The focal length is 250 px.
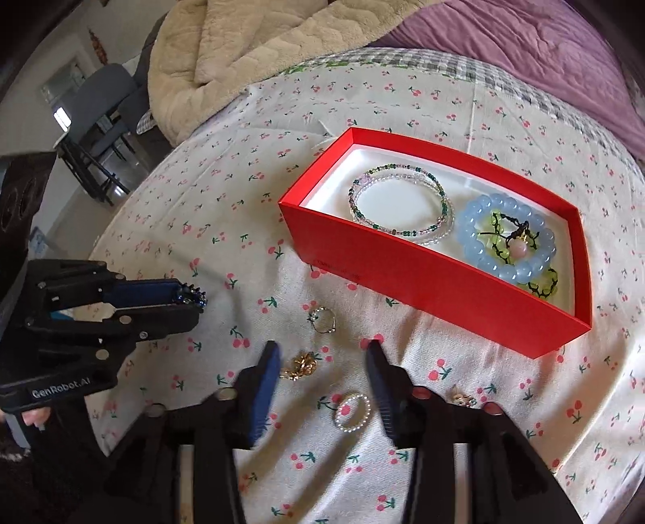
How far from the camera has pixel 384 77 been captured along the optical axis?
25.8 cm

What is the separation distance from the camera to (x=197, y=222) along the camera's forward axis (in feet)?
0.72

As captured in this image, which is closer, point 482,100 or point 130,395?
point 130,395

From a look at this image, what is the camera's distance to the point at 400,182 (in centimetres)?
14.7

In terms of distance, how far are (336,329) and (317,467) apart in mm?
84

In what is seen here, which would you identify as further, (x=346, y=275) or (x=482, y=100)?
(x=482, y=100)

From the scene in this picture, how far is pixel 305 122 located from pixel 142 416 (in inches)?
12.08

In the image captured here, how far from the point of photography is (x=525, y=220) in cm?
11.3

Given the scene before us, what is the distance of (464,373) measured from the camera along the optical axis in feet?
0.40

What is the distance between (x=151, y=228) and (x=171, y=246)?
95 mm

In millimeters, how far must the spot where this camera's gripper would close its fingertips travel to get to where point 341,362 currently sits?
16

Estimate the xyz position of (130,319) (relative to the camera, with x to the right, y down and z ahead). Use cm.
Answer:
(-9.9, 1.9, 9.9)

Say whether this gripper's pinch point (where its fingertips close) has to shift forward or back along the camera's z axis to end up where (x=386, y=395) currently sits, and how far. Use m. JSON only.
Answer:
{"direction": "back", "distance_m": 0.049}

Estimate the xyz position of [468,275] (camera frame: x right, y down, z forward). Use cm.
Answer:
(6.2, -0.3, 9.3)

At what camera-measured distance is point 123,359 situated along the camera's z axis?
0.283 ft

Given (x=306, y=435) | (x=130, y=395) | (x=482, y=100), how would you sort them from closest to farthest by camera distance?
1. (x=306, y=435)
2. (x=130, y=395)
3. (x=482, y=100)

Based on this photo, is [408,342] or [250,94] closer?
[408,342]

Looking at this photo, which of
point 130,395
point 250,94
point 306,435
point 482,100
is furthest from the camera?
point 250,94

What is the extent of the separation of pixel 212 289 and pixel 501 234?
7.87 inches

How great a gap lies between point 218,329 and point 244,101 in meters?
0.46

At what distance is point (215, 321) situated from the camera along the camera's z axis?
16.4 cm

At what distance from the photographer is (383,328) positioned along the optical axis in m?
0.14

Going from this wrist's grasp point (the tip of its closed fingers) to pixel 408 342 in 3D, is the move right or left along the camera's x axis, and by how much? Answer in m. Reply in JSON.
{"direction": "right", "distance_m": 0.048}

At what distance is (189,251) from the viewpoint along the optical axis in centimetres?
20.1

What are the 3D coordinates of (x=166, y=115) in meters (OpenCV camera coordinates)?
(-0.436, -0.466, 0.466)

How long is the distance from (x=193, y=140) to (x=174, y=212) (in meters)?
0.22

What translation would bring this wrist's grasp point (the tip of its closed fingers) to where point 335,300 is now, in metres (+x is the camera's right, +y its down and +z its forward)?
(0.006, -0.025, 0.027)
